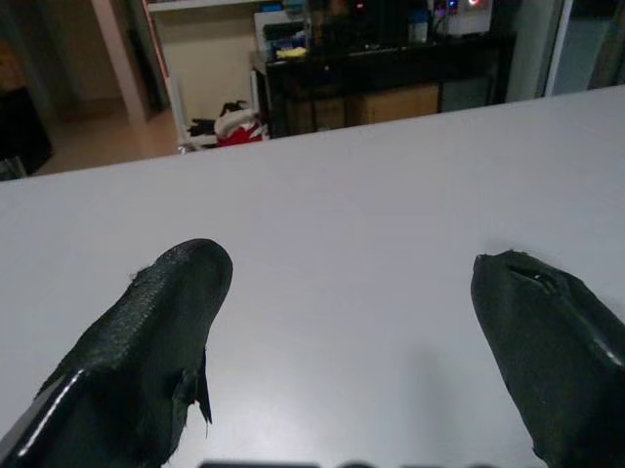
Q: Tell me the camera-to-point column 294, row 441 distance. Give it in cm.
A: 20.6
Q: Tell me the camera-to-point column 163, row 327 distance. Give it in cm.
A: 6.5
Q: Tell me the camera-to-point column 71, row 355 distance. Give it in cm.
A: 6.2
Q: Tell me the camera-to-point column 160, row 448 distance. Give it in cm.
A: 6.7
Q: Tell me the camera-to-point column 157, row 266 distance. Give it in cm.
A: 8.1
